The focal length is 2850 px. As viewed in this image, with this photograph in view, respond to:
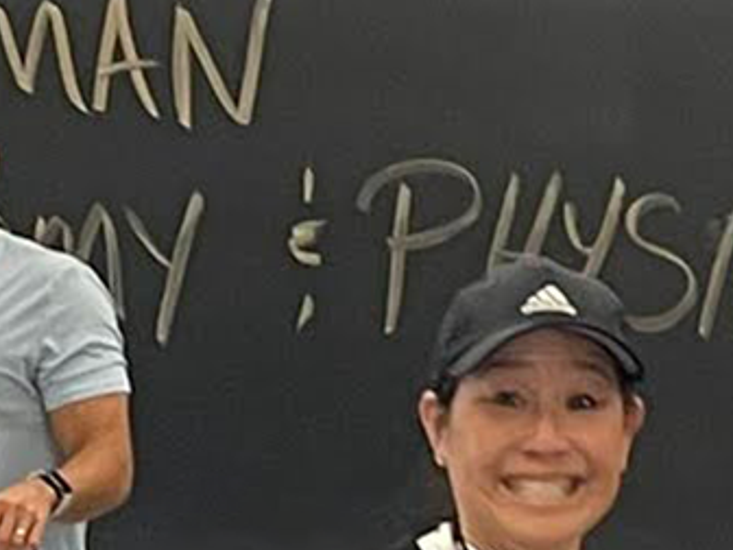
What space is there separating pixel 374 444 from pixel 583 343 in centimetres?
240

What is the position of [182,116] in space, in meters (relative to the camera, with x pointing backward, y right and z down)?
(-4.25, -0.27, -0.24)

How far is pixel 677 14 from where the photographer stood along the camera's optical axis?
430cm

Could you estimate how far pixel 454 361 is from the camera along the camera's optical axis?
6.36ft

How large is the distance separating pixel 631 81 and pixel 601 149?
4.3 inches

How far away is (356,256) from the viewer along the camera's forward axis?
4282mm

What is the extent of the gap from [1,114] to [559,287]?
2.43m

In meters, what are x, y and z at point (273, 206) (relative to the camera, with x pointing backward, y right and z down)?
(-4.27, -0.14, -0.10)

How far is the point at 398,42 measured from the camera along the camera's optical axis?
428cm

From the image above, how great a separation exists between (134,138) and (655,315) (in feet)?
2.68

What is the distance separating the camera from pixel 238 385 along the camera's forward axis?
14.0ft

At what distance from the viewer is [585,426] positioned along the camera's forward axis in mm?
1927

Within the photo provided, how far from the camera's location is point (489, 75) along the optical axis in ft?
14.1

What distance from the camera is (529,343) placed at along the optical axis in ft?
6.31

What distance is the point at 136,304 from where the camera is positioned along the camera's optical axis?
4.27m

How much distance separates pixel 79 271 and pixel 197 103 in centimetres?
91

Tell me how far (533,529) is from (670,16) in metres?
2.48

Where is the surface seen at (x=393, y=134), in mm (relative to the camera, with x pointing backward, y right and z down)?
(-4279, 39, -209)
